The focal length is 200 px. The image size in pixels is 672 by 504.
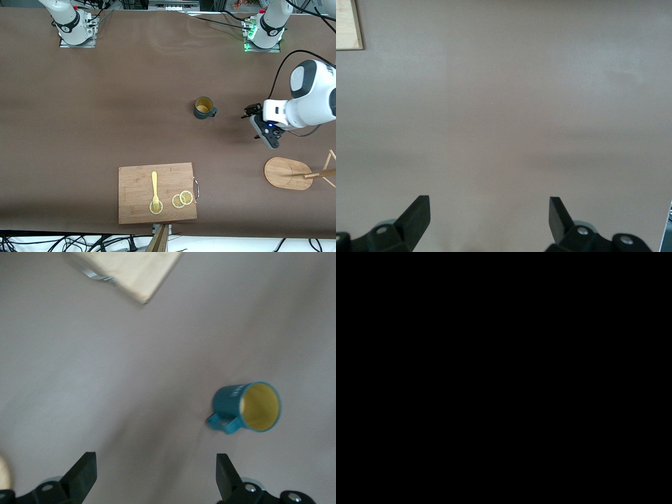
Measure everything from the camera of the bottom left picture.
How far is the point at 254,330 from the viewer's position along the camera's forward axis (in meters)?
0.449

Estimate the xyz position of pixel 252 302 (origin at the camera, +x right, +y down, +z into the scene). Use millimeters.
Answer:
(185, -174, 453)

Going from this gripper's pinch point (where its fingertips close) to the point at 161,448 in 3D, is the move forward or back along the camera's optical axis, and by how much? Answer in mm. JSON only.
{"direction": "forward", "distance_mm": 204}

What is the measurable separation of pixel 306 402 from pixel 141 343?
0.407m

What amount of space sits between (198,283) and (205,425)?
287mm

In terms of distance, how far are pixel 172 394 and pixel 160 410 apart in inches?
1.50

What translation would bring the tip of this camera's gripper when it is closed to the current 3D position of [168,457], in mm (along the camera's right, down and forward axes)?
(8, 79, 206)

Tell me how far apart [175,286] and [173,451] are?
0.318m

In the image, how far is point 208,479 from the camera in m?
0.390

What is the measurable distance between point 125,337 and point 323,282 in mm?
538

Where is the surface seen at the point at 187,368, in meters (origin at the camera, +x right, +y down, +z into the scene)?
(0.035, -0.023, 0.395)

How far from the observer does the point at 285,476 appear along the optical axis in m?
0.444

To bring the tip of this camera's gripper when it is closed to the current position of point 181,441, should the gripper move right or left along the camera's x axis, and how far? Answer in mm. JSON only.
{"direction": "right", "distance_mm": 32}

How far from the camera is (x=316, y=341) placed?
1.649 ft

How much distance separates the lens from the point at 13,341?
313mm

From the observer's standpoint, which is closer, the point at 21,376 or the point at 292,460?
the point at 21,376

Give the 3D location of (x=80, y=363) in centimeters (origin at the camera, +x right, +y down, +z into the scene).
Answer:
(-14.9, -2.7, 33.9)

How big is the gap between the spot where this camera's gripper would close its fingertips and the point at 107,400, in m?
0.209

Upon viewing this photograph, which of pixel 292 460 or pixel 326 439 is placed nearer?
pixel 292 460

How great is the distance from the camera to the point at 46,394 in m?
0.321

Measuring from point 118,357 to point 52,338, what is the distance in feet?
0.357

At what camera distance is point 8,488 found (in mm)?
292

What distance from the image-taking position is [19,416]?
30.8cm

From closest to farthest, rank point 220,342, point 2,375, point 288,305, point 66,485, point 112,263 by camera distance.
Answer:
point 66,485
point 2,375
point 112,263
point 220,342
point 288,305

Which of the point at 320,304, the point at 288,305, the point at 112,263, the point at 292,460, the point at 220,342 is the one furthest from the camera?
the point at 320,304

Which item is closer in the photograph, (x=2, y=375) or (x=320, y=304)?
(x=2, y=375)

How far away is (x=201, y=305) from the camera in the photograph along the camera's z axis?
414mm
